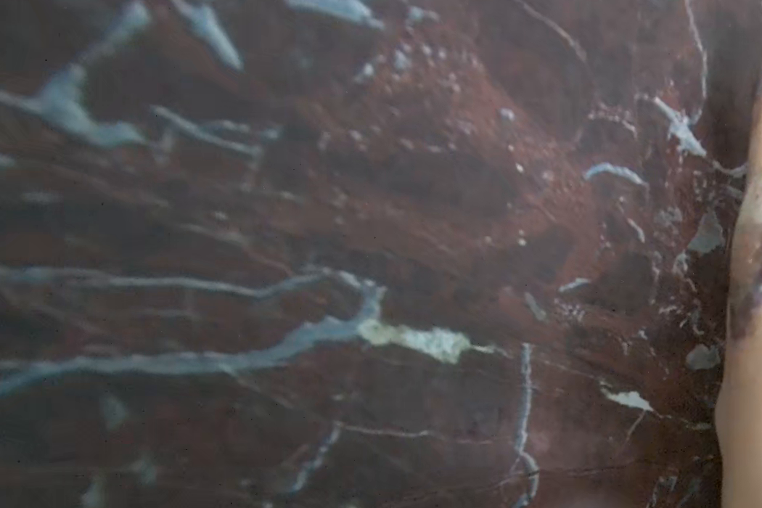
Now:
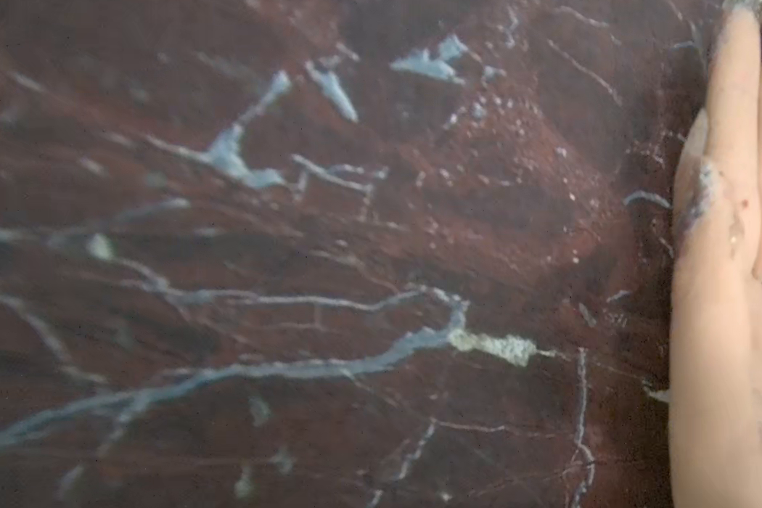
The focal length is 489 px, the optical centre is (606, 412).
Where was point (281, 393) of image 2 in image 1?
[142, 391]
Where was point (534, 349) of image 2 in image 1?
[467, 344]
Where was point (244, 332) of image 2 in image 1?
[92, 319]
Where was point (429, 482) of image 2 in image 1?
[332, 494]
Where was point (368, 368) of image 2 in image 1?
[254, 363]
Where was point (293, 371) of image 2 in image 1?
[157, 365]
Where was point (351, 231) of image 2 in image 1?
[232, 201]
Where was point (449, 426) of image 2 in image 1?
[358, 430]
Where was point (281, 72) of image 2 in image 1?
[137, 3]
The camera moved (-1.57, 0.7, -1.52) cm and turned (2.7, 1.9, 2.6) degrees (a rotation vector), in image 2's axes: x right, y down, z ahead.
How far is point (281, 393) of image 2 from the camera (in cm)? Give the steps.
Match in image 1: (142, 391)
Lens distortion: small
Corrected for the turn = (142, 391) rotated by (-2.7, -1.9, -2.6) degrees = (110, 436)
Parallax in x = 110 − 281 = -171 px
Pixels from centre = 110 − 606 = -496 px
Depth = (focal length × move right − pixels from centre × move ahead) ÷ parallax = (489 × (-1.57) − (-496) × (-1.52)) ÷ (-171) = (-767.73 − 753.92) ÷ (-171) = -1521.65 ÷ (-171) = 8.9 cm
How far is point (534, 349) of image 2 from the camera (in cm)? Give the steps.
Match in image 1: (467, 344)
Lens distortion: small
Corrected for the turn = (467, 344) rotated by (-2.7, -1.9, -2.6) degrees = (448, 374)
Parallax in x = 448 − 534 = -86 px
Pixels from centre = 448 − 606 = -158 px
Depth = (focal length × move right − pixels from centre × move ahead) ÷ parallax = (489 × (-1.57) − (-158) × (-1.52)) ÷ (-86) = (-767.73 − 240.16) ÷ (-86) = -1007.89 ÷ (-86) = 11.7 cm
